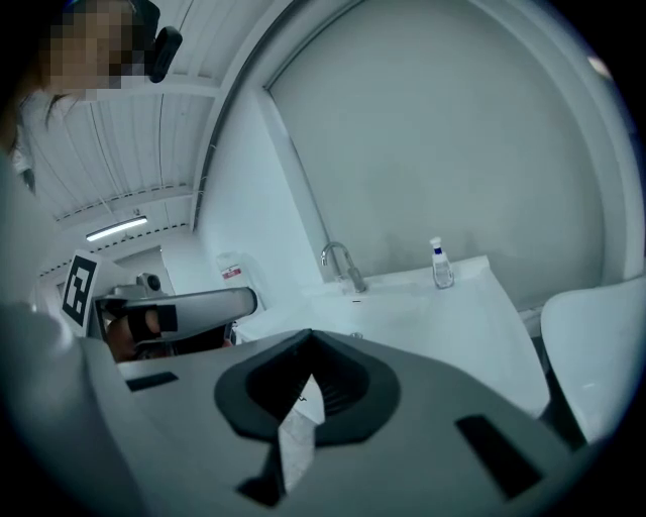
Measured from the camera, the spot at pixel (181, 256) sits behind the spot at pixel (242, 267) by 154.0 cm.
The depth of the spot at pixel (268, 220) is 109.3 cm.
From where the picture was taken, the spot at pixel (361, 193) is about 75.0 cm away.
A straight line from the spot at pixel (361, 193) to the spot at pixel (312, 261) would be 47.6 cm long.
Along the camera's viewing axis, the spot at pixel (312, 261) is 91.8 cm out.
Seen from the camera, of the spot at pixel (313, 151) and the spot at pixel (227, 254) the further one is the spot at pixel (227, 254).
